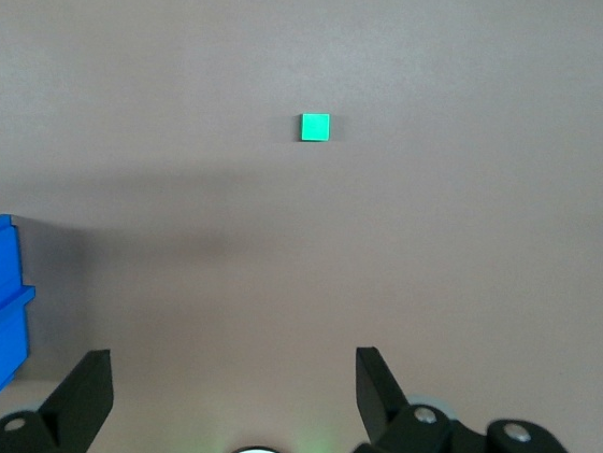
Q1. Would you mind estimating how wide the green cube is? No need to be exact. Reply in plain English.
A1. Best guess: 4 cm.

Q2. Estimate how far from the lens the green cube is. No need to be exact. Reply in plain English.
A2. Estimated at 56 cm.

